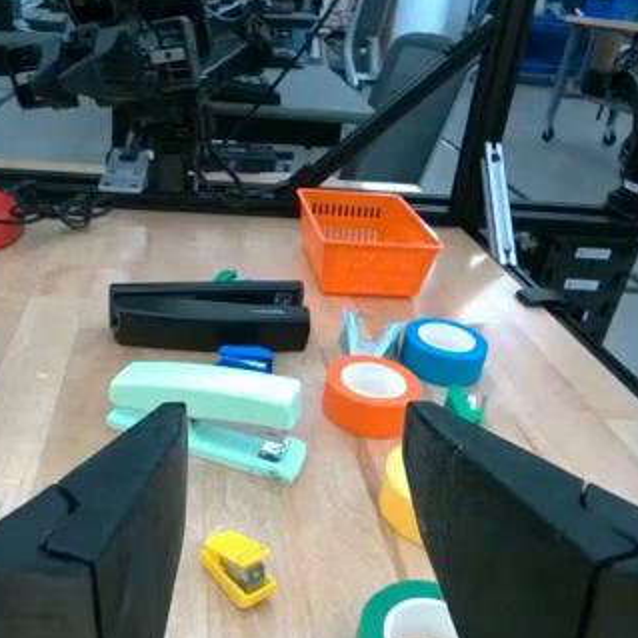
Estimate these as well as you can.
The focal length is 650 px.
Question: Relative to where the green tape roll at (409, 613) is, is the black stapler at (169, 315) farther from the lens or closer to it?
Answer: farther

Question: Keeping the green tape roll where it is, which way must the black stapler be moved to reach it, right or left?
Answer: right

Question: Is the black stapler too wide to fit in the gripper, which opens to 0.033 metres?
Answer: yes

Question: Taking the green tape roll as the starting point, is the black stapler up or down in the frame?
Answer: up

